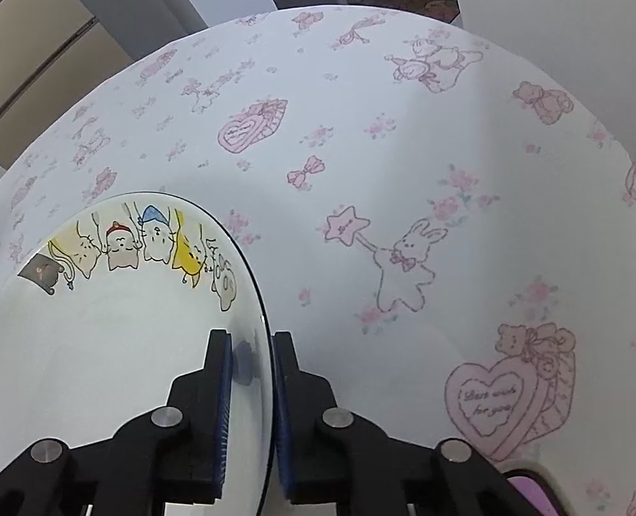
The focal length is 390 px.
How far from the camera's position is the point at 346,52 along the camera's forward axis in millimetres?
212

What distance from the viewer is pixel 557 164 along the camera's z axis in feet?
0.42

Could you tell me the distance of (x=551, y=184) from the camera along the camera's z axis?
0.410 ft

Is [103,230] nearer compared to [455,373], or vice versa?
[455,373]

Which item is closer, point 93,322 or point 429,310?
point 429,310

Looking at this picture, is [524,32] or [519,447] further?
[524,32]

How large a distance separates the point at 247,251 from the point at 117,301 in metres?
0.07

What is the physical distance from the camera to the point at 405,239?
13.9 cm

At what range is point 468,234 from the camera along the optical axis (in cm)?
13.0

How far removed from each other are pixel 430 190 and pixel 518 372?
0.07m

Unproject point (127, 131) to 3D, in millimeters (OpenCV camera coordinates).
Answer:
(-150, -103, 273)

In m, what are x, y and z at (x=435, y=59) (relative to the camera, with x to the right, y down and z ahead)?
(0.067, -0.103, 0.181)

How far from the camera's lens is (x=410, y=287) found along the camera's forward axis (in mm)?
128

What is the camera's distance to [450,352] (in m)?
0.11

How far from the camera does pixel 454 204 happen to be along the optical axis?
137 millimetres

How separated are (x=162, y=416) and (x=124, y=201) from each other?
0.12 meters

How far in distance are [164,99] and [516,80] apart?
25.3cm
